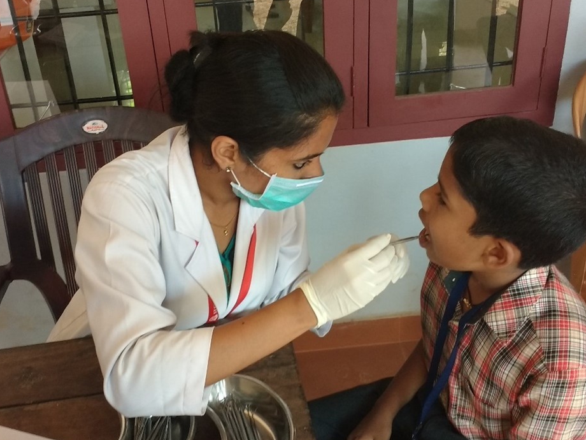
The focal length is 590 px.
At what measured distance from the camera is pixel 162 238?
1.10 meters

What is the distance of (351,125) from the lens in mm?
1755

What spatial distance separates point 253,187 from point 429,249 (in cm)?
34

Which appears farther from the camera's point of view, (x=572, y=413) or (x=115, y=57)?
(x=115, y=57)

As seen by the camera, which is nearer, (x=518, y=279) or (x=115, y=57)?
(x=518, y=279)

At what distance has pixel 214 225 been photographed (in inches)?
47.6

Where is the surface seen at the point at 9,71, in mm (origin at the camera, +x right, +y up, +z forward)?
(-791, 413, 1621)

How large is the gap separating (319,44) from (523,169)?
910mm

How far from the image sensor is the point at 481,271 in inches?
42.3

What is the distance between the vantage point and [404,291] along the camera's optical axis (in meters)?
2.14

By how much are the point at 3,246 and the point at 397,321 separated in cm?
136

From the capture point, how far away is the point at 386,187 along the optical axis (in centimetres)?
190

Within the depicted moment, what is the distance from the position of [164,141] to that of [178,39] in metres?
0.57

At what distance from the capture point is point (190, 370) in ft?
2.84

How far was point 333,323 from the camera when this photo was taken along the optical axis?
2154 millimetres

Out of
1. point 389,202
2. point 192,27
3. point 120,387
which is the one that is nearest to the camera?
point 120,387

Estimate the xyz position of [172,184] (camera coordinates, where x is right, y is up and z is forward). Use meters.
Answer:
(-0.22, 0.07, 1.09)

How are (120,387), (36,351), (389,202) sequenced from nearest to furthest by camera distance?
(120,387)
(36,351)
(389,202)

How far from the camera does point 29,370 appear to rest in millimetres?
994

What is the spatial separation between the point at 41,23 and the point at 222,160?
0.89m

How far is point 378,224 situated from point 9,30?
1240 mm

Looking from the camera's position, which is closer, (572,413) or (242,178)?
(572,413)

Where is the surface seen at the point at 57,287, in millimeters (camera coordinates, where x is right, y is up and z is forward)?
(-614, -176, 1524)
